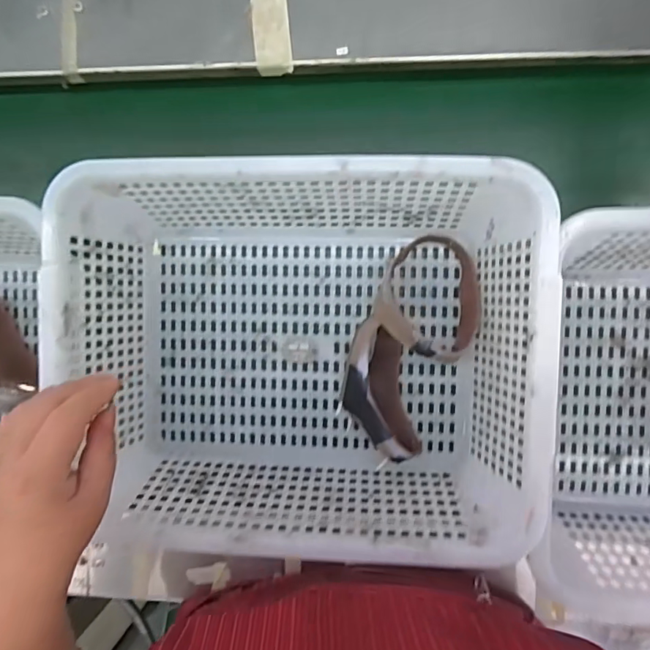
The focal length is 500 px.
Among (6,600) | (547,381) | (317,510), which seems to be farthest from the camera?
(317,510)

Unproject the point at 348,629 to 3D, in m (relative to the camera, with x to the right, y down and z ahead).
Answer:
(0.013, 0.168, 0.276)

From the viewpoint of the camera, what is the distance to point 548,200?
0.352 meters

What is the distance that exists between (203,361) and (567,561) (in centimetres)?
36.2

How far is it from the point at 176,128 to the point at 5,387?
1.015 ft

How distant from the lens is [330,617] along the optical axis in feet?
0.934

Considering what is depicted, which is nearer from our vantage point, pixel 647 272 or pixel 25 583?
pixel 25 583

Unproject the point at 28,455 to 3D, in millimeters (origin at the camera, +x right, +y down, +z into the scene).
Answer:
(-165, 72, 277)

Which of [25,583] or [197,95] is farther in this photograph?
[197,95]

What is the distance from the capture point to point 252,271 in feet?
1.583

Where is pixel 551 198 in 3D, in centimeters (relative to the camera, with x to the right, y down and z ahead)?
(15.9, -8.9, 35.1)

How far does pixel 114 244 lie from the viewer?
0.442m

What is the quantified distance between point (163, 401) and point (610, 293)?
1.424ft

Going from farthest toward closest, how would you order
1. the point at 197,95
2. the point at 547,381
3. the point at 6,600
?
the point at 197,95 → the point at 547,381 → the point at 6,600

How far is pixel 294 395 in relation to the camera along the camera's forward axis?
1.595 ft

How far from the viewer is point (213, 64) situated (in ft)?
1.462

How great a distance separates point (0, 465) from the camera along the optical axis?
279 millimetres

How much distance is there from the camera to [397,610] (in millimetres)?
292

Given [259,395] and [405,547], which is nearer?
[405,547]

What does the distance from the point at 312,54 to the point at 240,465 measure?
38.5cm

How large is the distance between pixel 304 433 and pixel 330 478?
50 mm

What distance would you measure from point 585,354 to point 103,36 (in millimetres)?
528

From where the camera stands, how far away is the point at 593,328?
46.3 centimetres
